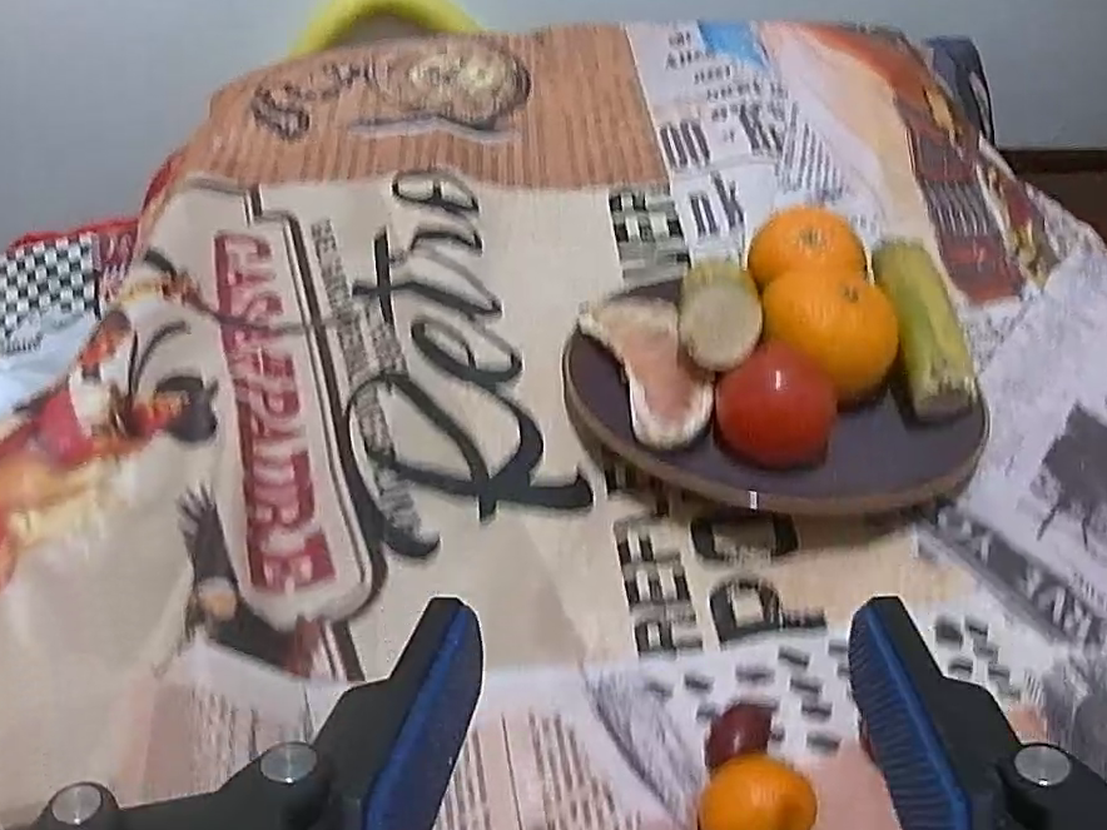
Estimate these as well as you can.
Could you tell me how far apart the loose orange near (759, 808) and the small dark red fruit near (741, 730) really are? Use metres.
About 0.034 metres
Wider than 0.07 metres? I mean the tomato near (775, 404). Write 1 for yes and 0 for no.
0
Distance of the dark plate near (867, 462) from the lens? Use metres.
About 0.314 metres
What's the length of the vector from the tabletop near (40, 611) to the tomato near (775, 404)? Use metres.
About 0.303 metres
